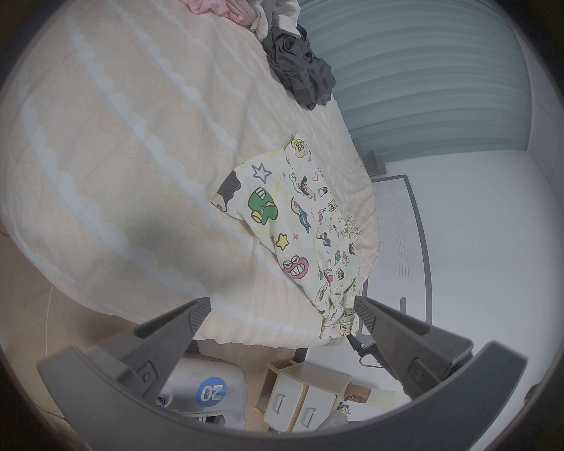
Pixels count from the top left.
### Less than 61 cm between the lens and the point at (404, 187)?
No

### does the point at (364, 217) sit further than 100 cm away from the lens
No

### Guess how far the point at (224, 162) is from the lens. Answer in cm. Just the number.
16

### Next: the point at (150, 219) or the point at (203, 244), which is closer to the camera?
point at (150, 219)

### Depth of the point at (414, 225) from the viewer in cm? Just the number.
95

